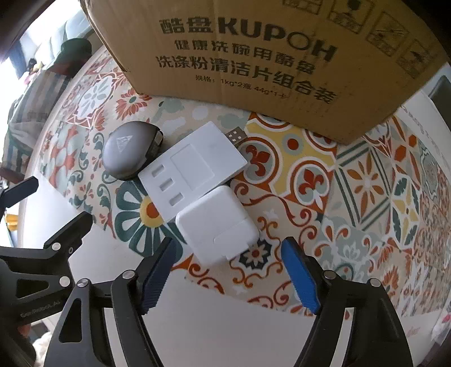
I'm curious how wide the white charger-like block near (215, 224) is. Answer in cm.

Approximately 4.2 cm.

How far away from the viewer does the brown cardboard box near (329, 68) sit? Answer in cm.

Roughly 6.7 cm.

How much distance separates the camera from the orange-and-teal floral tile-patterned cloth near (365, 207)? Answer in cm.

About 13.3 cm from the camera.

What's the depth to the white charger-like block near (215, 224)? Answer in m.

0.107 m, roughly.

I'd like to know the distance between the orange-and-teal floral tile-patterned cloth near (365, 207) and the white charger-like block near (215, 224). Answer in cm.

roughly 14.7 cm

